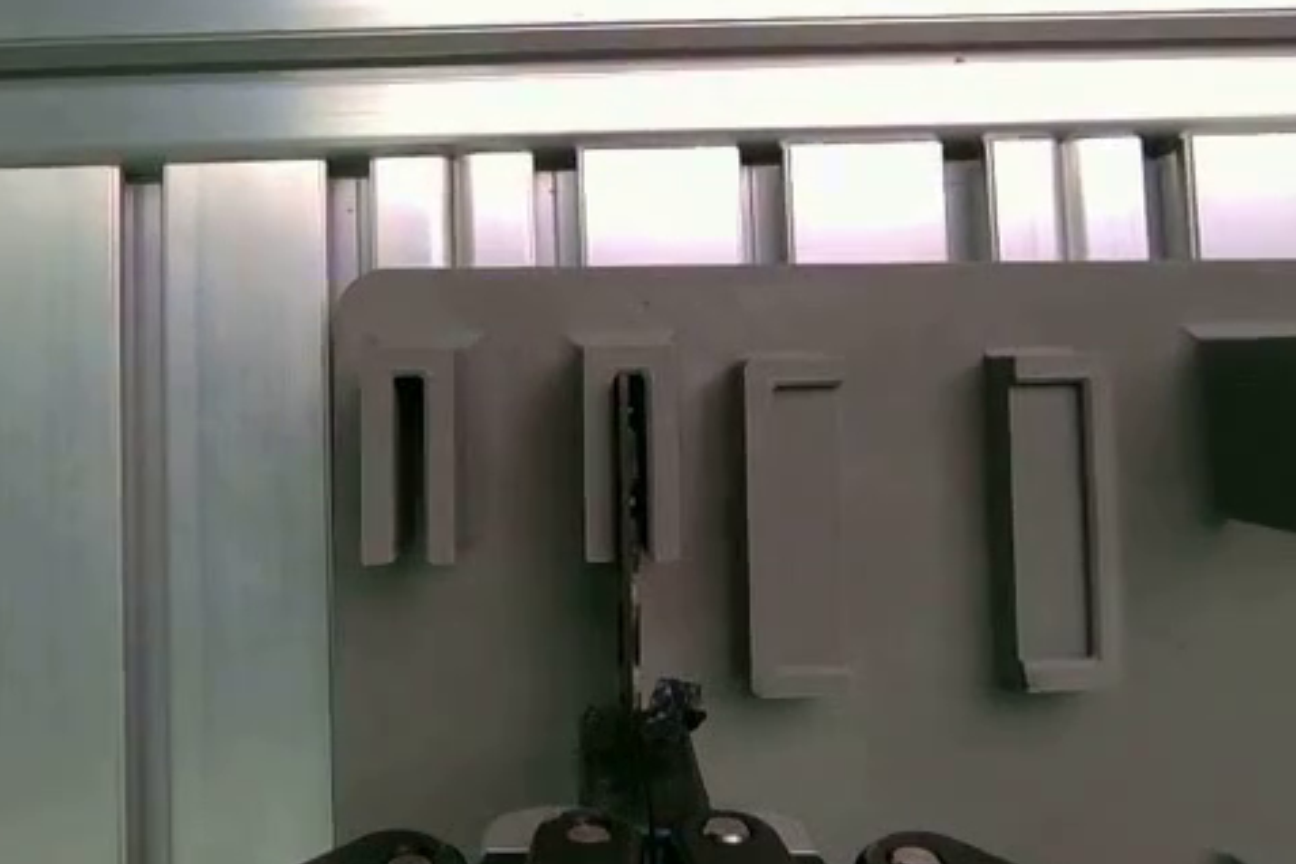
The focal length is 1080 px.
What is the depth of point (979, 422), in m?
0.20
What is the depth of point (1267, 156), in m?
0.21
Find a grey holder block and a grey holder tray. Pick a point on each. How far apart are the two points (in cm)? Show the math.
Grey holder block: at (1047, 400), depth: about 19.0 cm
Grey holder tray: at (1041, 566), depth: about 18.8 cm
Offset across the image: about 2.9 cm
Depth offset = 19.0 - 18.8 = 0.2 cm
Total distance = sqrt(offset across the image^2 + depth offset^2) = sqrt(2.9^2 + 0.2^2) = 2.9 cm
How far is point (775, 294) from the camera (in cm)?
19.9
